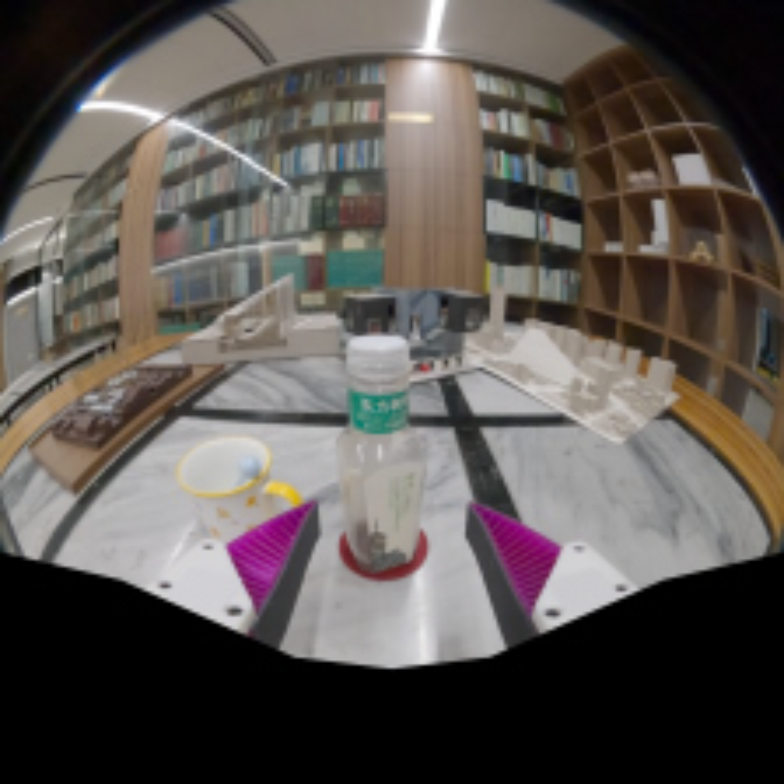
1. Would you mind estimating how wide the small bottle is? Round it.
Around 5 centimetres
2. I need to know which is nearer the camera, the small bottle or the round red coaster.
The small bottle
